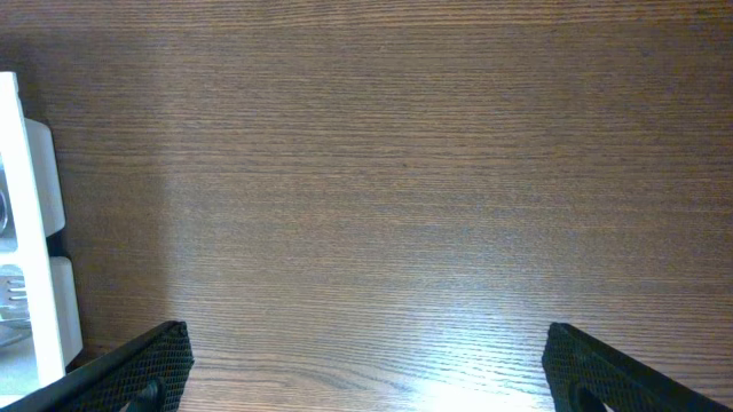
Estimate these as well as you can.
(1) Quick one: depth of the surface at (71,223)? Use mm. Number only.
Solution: 290
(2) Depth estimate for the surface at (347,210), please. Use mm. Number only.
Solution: 275
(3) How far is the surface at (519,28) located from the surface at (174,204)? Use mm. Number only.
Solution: 280
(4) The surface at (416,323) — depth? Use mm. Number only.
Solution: 283
